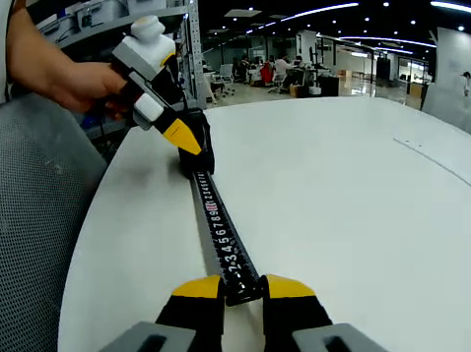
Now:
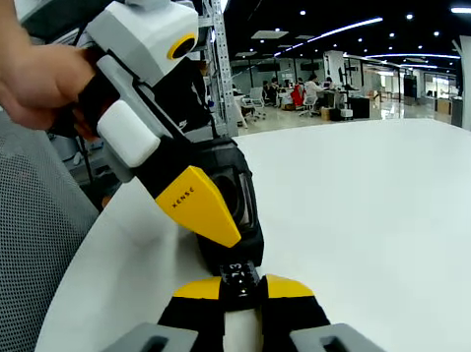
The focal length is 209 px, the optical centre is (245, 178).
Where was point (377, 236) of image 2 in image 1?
[285, 162]
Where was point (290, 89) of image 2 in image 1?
[260, 66]
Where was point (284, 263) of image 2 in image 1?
[228, 172]
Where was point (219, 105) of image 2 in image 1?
[189, 82]
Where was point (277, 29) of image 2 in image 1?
[250, 9]
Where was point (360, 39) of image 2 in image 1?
[334, 21]
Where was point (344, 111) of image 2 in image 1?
[312, 89]
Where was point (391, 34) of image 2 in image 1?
[366, 19]
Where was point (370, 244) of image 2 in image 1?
[279, 165]
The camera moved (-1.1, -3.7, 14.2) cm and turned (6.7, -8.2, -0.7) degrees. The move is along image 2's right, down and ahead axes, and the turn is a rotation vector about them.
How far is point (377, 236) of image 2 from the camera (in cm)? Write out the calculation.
In image 1: (285, 162)
Lens distortion: too large to triangulate
Estimated depth ~ 14.6 cm
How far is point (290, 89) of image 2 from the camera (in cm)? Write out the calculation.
In image 1: (260, 66)
Lens distortion: too large to triangulate
Estimated depth ~ 524.1 cm
